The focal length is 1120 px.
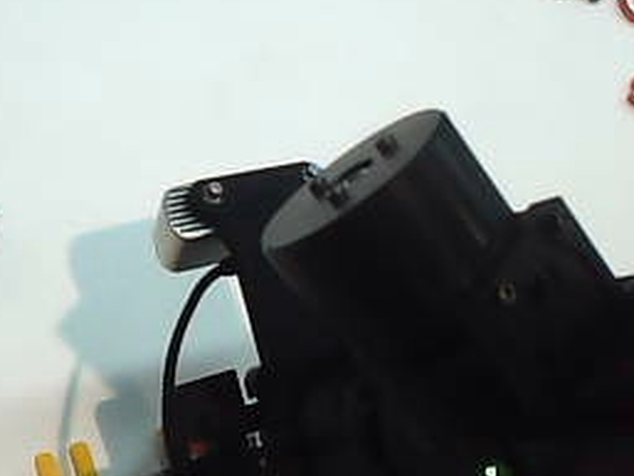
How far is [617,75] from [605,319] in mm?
405

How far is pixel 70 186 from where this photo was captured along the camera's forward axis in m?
0.49

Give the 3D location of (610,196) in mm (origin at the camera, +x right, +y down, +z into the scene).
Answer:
(163, -23, 634)

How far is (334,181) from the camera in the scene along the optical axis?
11.98 inches

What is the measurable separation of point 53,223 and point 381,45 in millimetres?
206

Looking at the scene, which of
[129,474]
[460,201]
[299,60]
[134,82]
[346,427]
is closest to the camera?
[460,201]

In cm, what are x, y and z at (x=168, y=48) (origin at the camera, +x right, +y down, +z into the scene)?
(-6.9, -8.8, 53.1)

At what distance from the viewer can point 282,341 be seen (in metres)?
0.38

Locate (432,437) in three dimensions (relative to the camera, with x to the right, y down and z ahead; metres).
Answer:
(0.032, 0.054, 0.302)

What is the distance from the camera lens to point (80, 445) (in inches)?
17.66

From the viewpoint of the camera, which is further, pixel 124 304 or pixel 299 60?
pixel 299 60

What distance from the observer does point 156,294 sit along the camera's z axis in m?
0.49

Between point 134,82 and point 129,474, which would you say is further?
point 134,82

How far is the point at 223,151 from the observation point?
20.73 inches

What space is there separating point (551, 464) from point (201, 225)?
6.33 inches

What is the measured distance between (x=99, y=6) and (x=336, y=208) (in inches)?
11.02

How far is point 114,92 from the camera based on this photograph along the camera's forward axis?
510 mm

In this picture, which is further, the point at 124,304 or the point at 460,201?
the point at 124,304

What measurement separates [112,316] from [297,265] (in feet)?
0.69

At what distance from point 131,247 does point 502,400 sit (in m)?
0.24

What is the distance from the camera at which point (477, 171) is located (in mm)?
288

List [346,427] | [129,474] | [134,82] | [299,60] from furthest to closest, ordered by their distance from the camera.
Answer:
[299,60] > [134,82] > [129,474] > [346,427]

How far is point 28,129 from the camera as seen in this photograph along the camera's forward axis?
1.591 feet
